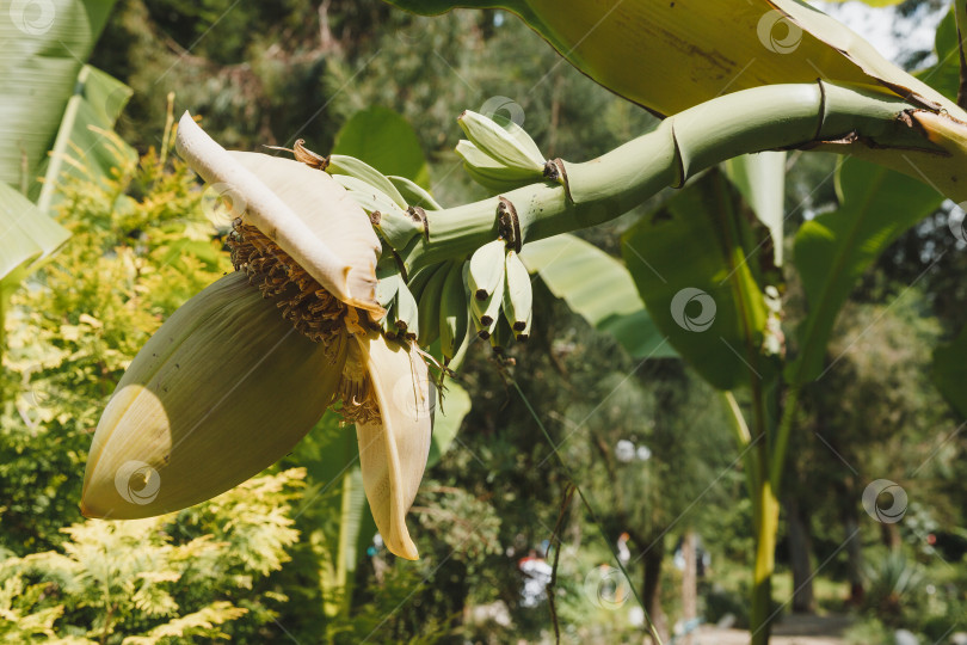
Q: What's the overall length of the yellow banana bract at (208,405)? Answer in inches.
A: 8.8 inches
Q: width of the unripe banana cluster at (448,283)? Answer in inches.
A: 5.7 inches
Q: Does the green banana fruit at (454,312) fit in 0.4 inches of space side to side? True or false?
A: false
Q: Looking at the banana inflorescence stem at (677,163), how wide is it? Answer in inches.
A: 1.9 inches
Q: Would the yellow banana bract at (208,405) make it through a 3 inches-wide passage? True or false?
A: false
